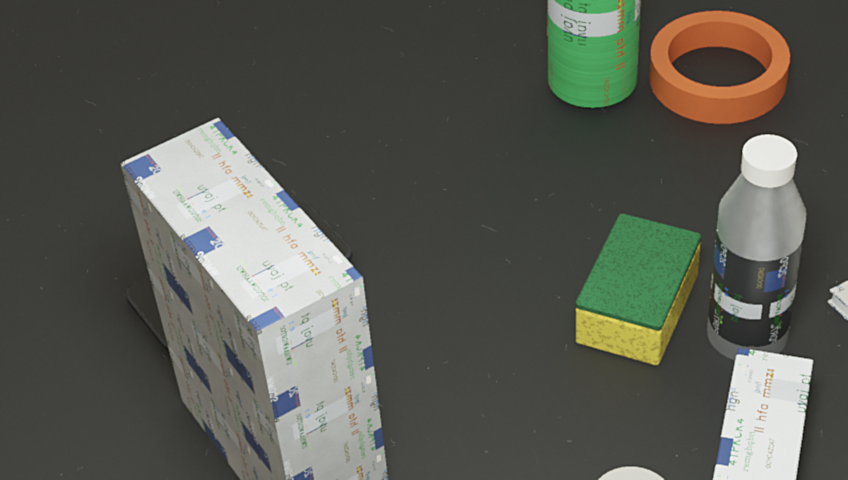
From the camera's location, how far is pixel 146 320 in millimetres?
1076

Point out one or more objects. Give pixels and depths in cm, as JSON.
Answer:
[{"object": "bottle", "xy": [757, 252], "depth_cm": 96.0}]

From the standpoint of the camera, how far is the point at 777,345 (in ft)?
3.367

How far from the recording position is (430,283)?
1094 millimetres

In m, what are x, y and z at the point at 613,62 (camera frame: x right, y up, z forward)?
(0.136, 0.127, 1.174)

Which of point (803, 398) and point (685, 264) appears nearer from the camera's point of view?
point (803, 398)

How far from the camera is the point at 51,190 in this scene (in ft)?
3.872

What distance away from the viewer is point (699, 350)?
104.0 centimetres

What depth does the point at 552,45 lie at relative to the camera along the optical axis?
3.888 ft

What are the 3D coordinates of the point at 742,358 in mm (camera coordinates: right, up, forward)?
(191, -71, 983)

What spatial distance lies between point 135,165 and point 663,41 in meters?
0.484

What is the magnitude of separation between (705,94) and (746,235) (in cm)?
24.2

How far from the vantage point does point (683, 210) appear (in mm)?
1128

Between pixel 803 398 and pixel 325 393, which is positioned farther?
pixel 803 398

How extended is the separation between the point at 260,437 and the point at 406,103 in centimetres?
39.9

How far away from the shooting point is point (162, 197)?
0.867 m

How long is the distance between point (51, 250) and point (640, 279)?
0.409 meters

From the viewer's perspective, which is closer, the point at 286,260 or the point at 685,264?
the point at 286,260
